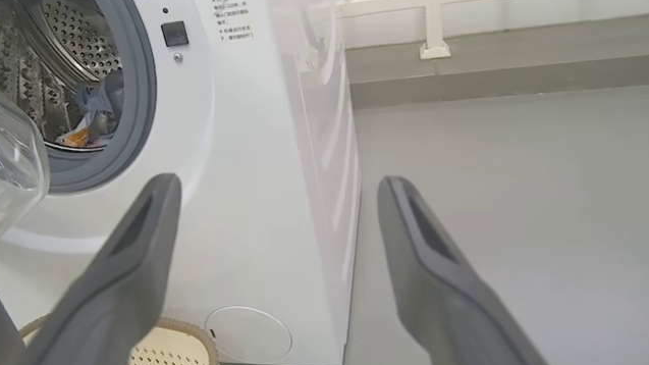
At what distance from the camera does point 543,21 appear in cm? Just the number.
122.8

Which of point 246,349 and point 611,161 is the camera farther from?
point 611,161

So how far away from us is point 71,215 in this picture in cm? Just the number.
55.9

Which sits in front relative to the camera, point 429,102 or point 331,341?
point 331,341

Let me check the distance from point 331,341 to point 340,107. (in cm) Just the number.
29.7

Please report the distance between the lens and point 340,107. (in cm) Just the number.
69.4

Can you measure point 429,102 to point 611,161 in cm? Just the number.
38.6

